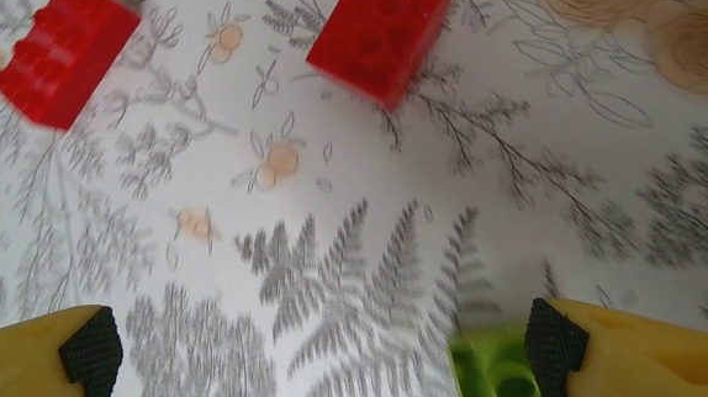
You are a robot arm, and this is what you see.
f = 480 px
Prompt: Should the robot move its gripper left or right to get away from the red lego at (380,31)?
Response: left

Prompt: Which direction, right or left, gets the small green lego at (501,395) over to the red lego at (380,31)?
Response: left

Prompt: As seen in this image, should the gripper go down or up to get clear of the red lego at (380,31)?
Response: down

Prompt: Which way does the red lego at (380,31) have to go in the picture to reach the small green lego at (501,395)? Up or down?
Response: down

